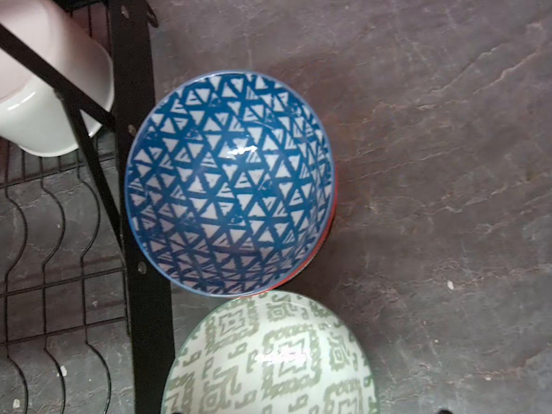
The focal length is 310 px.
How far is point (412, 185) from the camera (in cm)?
24.6
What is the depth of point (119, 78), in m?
0.22
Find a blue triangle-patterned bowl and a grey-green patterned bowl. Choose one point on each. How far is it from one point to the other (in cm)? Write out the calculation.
Blue triangle-patterned bowl: at (227, 186), depth ≈ 21.5 cm
Grey-green patterned bowl: at (276, 405), depth ≈ 20.6 cm
Offset in the image plane ≈ 14.2 cm
Depth offset = 21.5 − 20.6 = 0.9 cm
Straight-line distance = √(offset in the image plane² + depth offset²) = √(14.2² + 0.9²) = 14.2 cm
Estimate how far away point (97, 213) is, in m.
0.25
